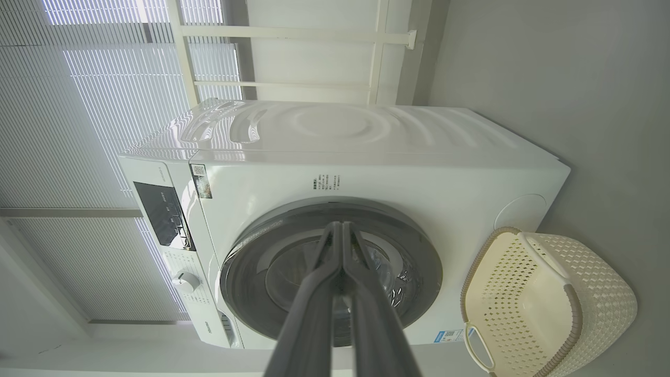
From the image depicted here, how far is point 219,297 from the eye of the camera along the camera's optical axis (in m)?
0.598

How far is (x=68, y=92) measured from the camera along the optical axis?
4.243 ft

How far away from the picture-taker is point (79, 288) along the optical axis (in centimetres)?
186.5

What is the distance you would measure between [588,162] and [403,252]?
0.382 meters

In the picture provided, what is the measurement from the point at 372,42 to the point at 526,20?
27.42 inches

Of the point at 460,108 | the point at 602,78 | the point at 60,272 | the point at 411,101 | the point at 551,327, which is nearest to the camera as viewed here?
the point at 602,78

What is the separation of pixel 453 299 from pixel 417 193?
35.3cm

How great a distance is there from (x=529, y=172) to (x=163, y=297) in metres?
2.456

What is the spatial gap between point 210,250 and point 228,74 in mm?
1043

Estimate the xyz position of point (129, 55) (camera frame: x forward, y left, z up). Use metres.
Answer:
(1.249, 0.999, 0.648)

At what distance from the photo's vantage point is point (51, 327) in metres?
1.750

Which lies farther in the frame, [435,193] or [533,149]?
[533,149]

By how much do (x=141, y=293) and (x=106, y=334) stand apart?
0.497m

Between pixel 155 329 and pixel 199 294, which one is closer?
pixel 199 294

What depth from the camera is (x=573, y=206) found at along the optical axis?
1.601ft

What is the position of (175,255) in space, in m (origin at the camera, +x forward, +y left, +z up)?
(0.534, 0.344, -0.143)

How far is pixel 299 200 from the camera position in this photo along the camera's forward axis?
0.473 meters

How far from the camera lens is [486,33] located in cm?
79.7

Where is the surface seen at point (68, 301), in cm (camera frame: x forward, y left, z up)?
(189.6, 216.1, -90.6)

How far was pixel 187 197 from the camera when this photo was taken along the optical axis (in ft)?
1.494

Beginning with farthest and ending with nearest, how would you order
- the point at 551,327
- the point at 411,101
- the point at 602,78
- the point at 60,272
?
1. the point at 60,272
2. the point at 411,101
3. the point at 551,327
4. the point at 602,78

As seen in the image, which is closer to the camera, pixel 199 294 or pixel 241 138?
pixel 241 138

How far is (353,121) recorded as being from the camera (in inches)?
25.41
